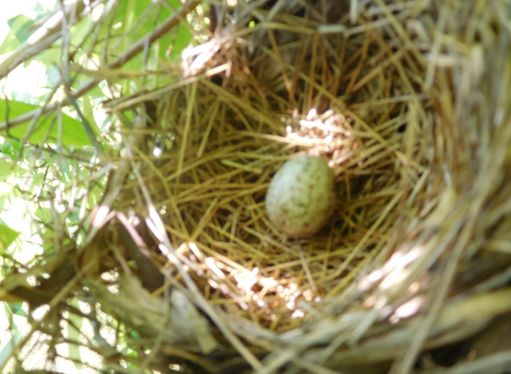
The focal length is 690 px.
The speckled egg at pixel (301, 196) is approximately 19 mm in width.
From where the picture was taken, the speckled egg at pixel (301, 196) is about 198 mm away.
